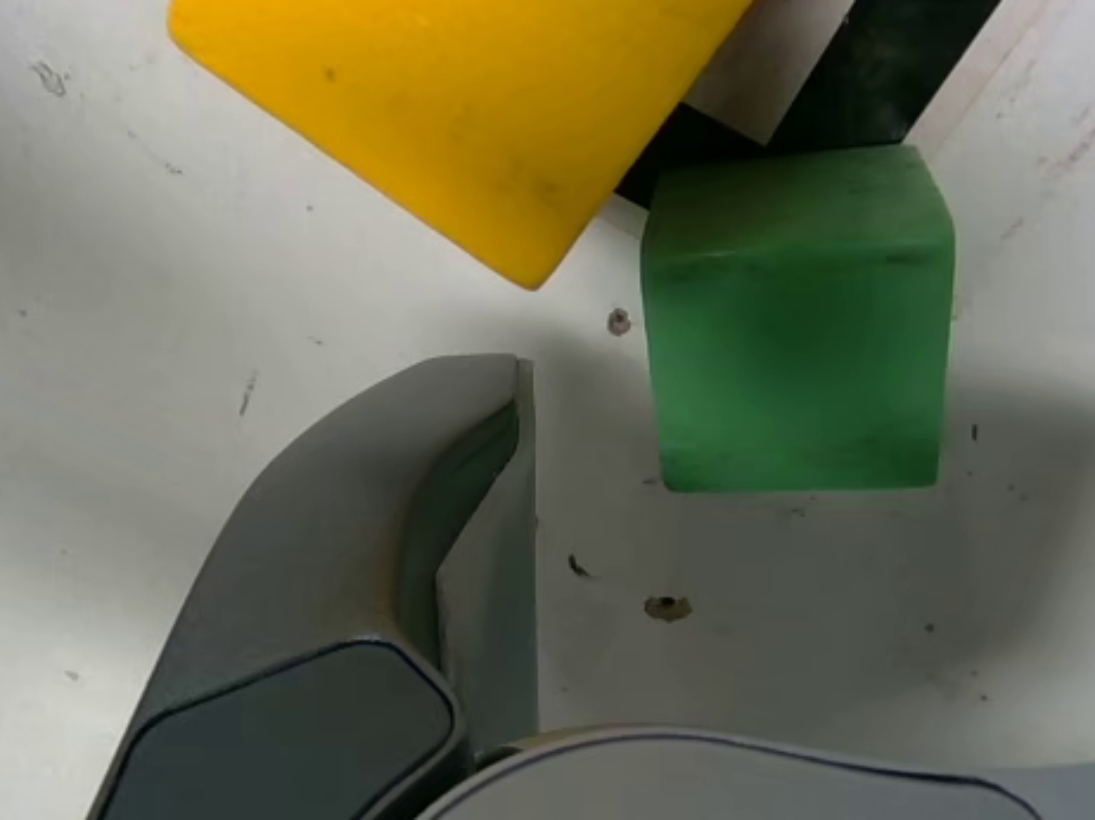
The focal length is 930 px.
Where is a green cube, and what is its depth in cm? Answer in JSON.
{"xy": [799, 273], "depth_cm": 12.0}
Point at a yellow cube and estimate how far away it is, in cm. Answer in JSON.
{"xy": [489, 65], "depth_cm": 7.5}
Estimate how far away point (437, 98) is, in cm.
7.7
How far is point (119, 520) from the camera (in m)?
0.232
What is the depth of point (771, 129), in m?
0.147
